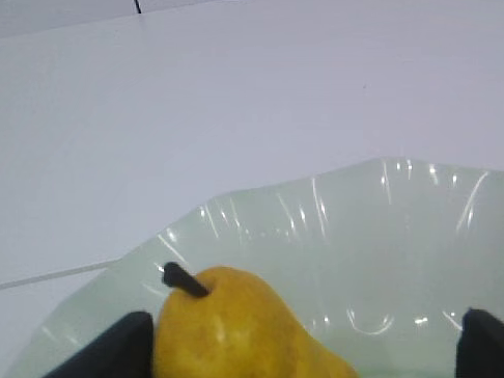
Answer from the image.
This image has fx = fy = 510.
Measured along the approach axis, the fingertips are short of the plate at x=431, y=220 by 9.4 cm.
For alignment with the plate at x=431, y=220, the direction of travel is right.
